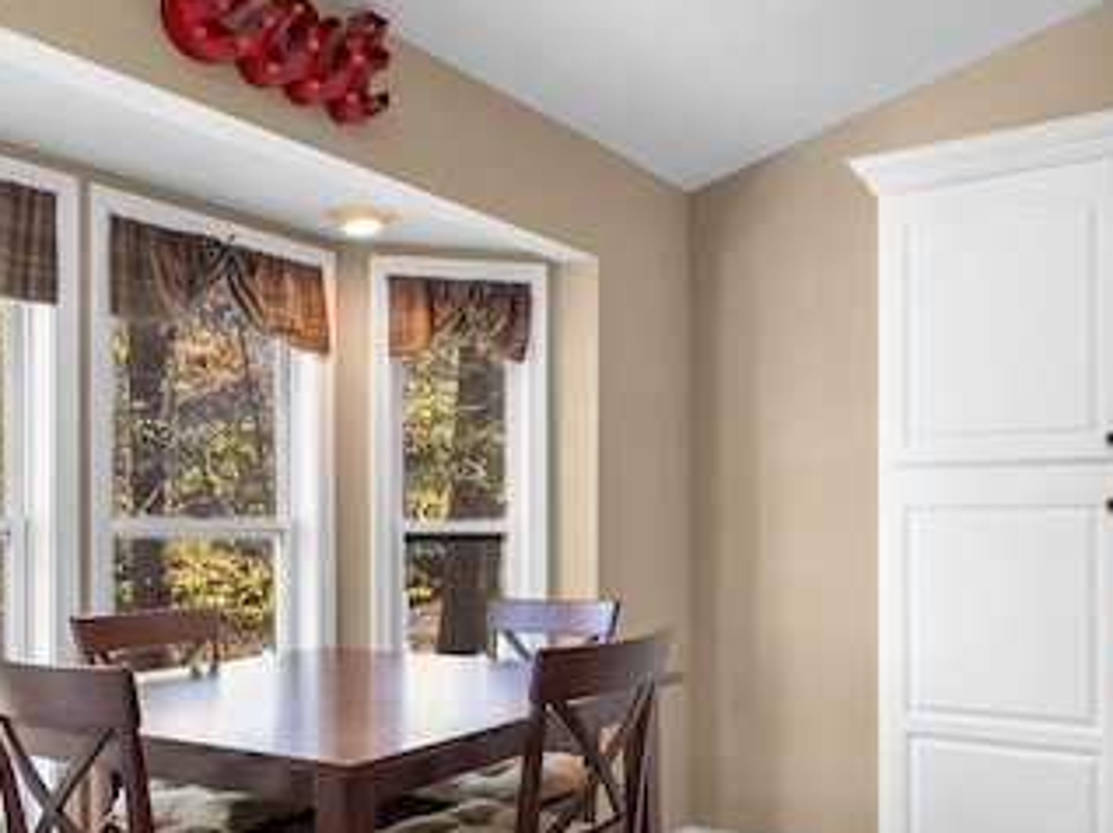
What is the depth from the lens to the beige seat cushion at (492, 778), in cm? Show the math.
Opposite edges: (419, 791), (583, 784)
Real size across the view ≈ 36.0 cm
Size in the image = √((583 − 419)² + (791 − 784)²) = 164 px
Focal length ≈ 1170 px
Distance = focal length × real size / size in the image = 1170 × 36.0 / 164 = 256.8 cm
